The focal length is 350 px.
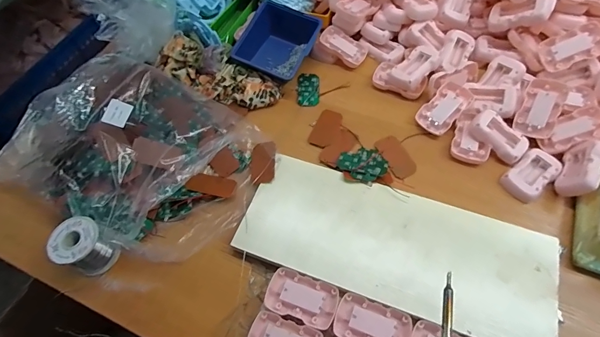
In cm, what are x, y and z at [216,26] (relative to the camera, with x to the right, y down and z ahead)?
(-15.9, -27.3, 67.3)

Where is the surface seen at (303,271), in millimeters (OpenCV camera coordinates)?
(5, 134, 458)

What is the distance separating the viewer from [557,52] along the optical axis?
1.853 feet

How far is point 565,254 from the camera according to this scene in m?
0.47

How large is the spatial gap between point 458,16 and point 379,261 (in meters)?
0.46

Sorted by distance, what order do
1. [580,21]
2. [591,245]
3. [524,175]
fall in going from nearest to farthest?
[591,245] → [524,175] → [580,21]

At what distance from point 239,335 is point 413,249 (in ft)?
0.81

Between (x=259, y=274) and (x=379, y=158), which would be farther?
(x=379, y=158)

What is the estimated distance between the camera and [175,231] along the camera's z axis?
509mm

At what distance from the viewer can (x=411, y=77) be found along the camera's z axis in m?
0.59

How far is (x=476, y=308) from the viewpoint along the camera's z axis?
0.42 metres

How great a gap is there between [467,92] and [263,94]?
334mm

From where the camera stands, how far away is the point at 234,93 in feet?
2.05

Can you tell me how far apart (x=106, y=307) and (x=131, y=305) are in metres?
0.03

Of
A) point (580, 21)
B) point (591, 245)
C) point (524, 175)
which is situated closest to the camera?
point (591, 245)

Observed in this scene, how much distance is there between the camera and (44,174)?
560 millimetres

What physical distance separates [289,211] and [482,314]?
10.66 inches

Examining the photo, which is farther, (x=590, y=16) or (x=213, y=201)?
(x=590, y=16)

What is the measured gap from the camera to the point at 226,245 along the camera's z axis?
0.48 m

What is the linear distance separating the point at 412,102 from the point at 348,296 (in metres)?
0.35

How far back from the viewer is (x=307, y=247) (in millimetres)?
474

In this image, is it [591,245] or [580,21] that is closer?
[591,245]

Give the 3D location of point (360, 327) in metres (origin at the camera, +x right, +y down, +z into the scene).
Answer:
(0.073, 0.192, 0.425)
